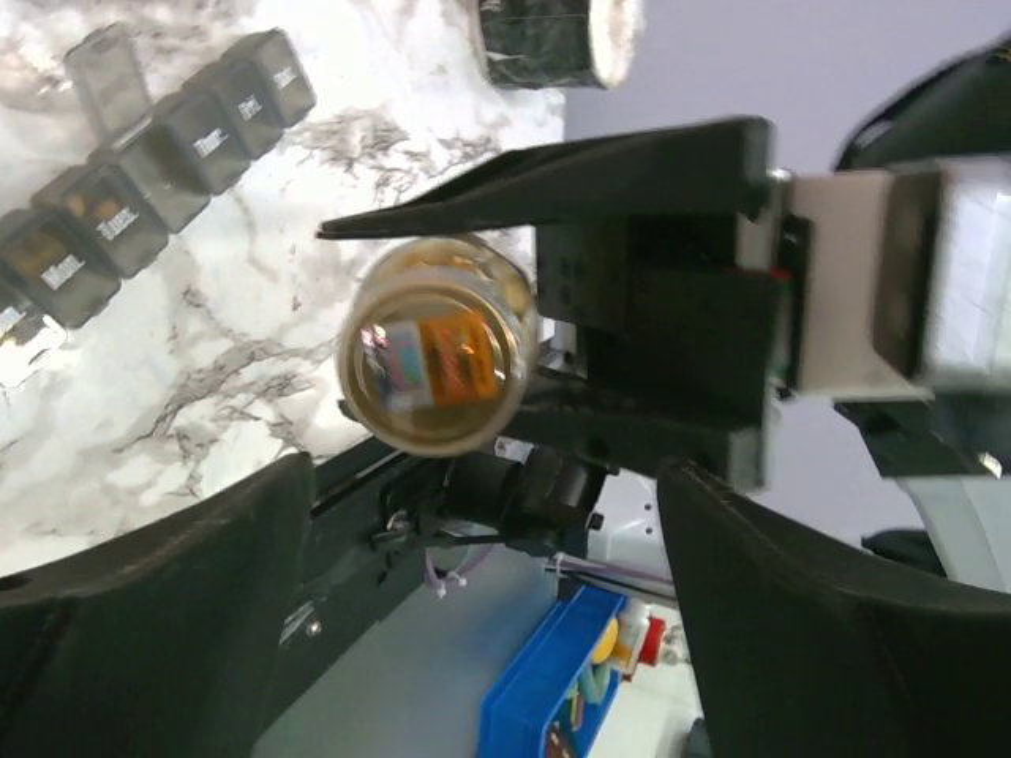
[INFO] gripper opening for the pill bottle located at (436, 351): 1.6 inches
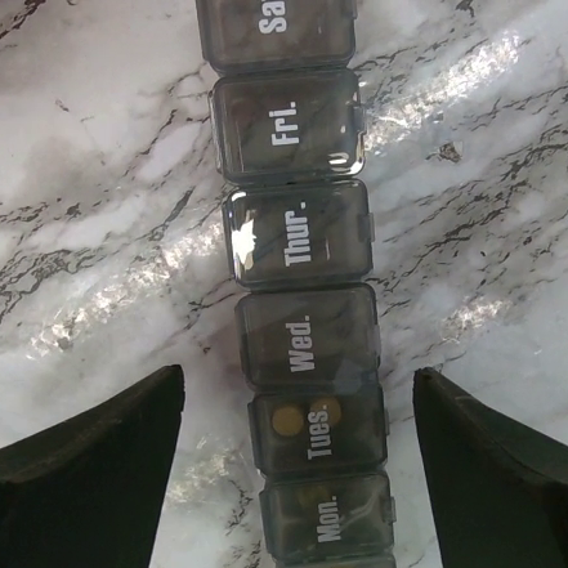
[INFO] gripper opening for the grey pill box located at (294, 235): 1.0 inches
